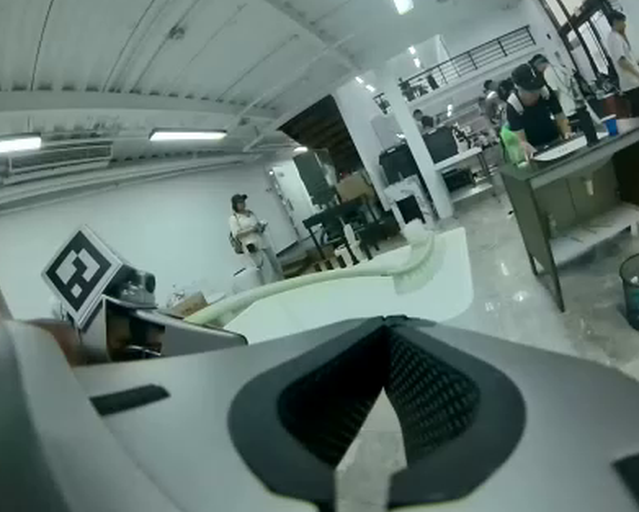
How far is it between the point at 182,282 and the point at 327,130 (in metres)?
3.79

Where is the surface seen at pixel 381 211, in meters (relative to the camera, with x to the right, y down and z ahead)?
(1.035, -0.729, 4.037)

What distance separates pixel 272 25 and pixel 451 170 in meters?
3.03

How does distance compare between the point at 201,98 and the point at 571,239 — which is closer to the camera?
the point at 571,239

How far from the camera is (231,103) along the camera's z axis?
327.0 centimetres

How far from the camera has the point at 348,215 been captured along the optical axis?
13.280 feet

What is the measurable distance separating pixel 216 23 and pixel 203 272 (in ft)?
11.71

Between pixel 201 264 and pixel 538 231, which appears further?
pixel 201 264

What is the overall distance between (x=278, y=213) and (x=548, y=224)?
529.1 centimetres

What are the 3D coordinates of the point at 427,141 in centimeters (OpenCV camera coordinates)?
(158.9, -169.8, 318.3)

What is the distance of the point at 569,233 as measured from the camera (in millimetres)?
992

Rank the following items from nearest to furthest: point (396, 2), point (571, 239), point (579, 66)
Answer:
point (571, 239)
point (396, 2)
point (579, 66)

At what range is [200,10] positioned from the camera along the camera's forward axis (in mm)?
1412

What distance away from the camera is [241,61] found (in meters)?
2.35

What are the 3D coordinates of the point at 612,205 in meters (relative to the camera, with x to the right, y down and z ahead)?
(1.762, -0.195, 0.839)

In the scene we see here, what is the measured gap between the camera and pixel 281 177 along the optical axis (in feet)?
17.36

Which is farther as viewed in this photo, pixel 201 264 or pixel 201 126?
pixel 201 264

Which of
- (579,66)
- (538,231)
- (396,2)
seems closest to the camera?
(538,231)

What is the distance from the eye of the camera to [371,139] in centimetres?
416.5

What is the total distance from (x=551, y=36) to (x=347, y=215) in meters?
6.99

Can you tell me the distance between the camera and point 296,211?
538.7cm

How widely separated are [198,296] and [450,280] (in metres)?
3.19

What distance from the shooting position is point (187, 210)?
418.9 cm
